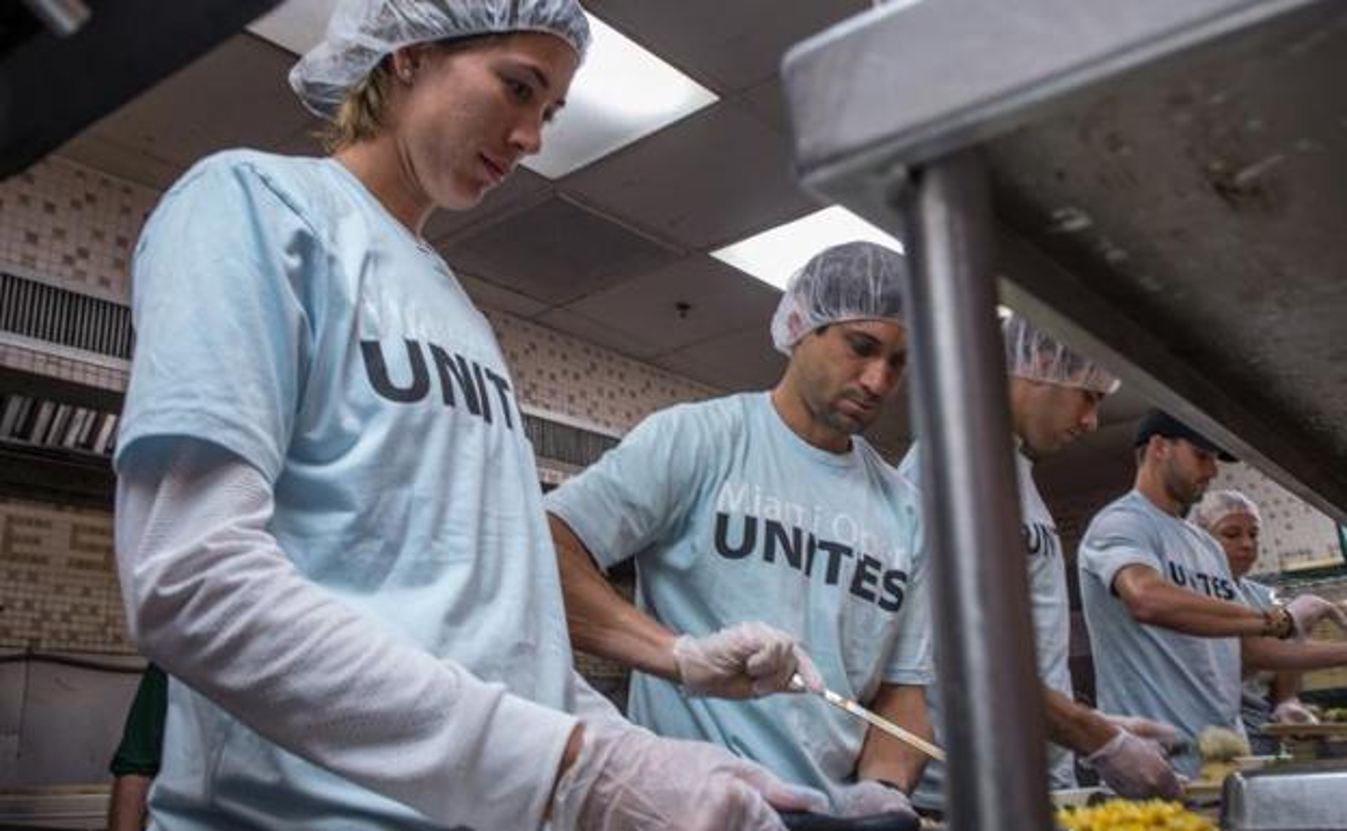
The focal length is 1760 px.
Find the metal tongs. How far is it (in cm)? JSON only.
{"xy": [871, 717], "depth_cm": 222.2}
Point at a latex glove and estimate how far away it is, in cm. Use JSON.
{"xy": [743, 661], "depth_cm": 214.9}
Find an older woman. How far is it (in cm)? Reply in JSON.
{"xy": [1242, 557], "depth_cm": 493.3}
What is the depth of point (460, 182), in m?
1.911
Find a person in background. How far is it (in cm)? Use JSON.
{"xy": [769, 545], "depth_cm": 242.2}
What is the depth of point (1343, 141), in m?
1.263
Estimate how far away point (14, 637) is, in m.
4.210
